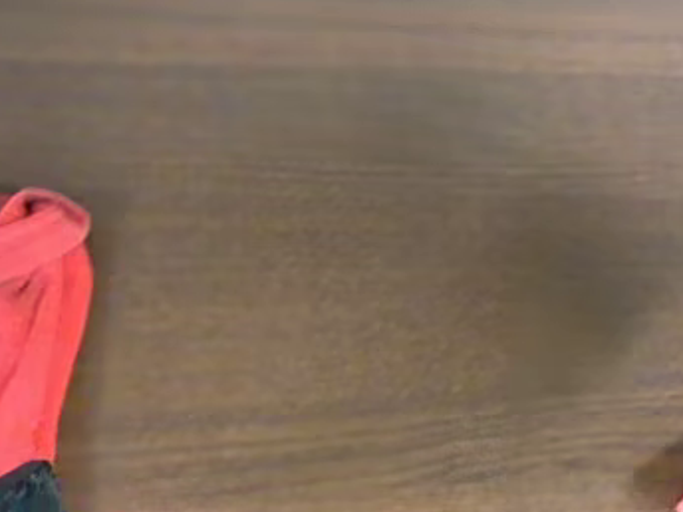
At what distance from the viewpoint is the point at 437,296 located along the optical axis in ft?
1.190

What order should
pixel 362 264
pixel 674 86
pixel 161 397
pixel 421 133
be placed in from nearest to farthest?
pixel 161 397, pixel 362 264, pixel 421 133, pixel 674 86

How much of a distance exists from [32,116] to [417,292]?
259mm

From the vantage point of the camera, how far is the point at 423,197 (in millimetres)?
394

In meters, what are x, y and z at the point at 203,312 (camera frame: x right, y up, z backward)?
(-0.074, -0.031, -0.351)

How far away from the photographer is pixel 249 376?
1.103 feet

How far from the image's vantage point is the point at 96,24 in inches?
17.53

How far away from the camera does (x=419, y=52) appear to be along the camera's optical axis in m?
0.450

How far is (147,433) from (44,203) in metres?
0.128

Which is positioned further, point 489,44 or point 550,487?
point 489,44

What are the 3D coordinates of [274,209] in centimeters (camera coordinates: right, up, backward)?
(-3.9, 2.7, -38.4)

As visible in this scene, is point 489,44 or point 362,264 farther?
point 489,44

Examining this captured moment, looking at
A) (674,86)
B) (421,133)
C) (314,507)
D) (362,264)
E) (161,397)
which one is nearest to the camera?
(314,507)

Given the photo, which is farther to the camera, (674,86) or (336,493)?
(674,86)

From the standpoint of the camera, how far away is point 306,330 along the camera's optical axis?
0.350 m

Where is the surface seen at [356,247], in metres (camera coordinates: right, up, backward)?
(0.009, 0.005, -0.375)

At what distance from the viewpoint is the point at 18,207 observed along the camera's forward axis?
1.069ft

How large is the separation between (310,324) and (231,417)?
6.4cm

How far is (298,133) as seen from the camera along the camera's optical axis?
41.2cm

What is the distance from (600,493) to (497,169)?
200mm

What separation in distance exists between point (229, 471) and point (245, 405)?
0.107 feet

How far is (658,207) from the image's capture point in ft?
1.313

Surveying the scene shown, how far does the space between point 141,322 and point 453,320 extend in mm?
168
